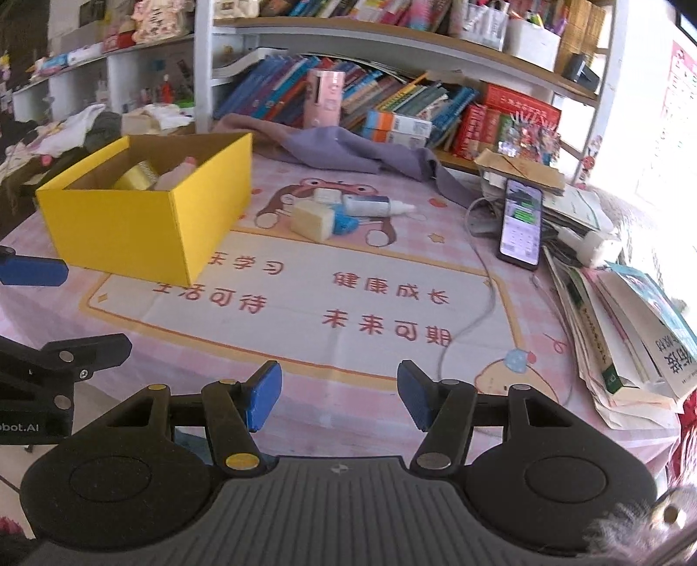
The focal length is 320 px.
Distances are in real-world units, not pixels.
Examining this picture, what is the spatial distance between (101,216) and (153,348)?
156 millimetres

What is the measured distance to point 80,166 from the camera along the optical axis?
0.329m

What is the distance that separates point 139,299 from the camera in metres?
0.310

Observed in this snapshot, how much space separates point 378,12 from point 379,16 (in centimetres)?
1.1

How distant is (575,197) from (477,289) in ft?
1.213

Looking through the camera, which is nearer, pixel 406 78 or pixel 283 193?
pixel 283 193

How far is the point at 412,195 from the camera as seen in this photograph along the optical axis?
579mm

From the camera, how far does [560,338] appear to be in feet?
1.100

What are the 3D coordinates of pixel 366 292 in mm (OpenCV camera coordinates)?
(33, 3, 361)

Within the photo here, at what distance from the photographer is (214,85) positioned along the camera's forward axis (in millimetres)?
674

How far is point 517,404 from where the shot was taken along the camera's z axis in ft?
0.243

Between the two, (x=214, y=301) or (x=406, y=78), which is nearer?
(x=214, y=301)

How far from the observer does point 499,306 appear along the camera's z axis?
36.9 cm

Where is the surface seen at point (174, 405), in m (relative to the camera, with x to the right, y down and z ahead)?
(-0.045, 0.032, 0.078)

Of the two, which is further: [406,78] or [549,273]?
[406,78]

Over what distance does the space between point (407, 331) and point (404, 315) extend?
2.3cm

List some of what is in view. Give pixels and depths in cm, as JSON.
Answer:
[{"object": "phone", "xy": [521, 220], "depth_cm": 45.8}, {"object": "blue label", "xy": [375, 205], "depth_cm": 47.3}, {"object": "yellow cardboard box", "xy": [144, 218], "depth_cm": 27.4}, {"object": "cream block", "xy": [312, 220], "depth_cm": 40.9}, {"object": "pink table mat", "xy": [349, 283], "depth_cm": 36.8}]

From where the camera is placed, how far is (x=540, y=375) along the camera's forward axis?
0.292 metres
